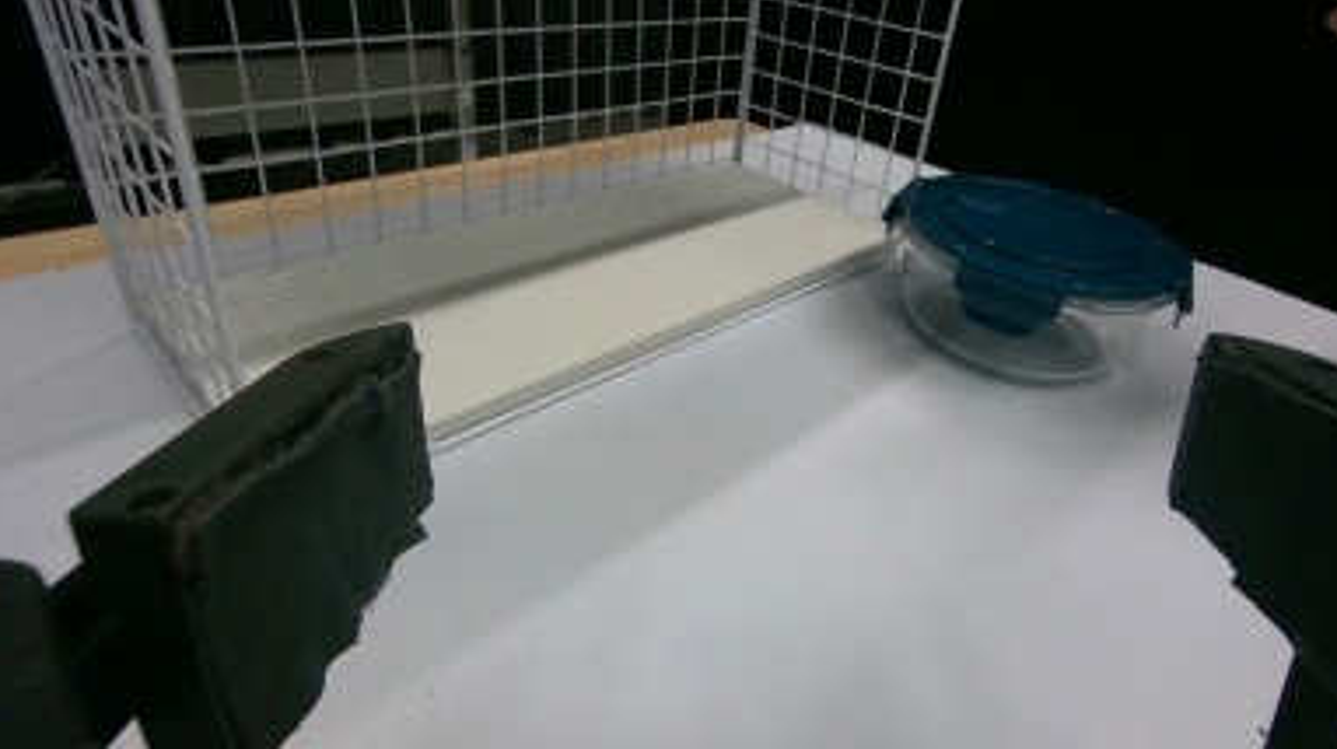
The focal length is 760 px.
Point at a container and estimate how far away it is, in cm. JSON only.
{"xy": [1041, 278], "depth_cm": 34.7}
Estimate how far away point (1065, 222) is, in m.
0.403
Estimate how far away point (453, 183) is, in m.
0.509
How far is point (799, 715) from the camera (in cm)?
22.1
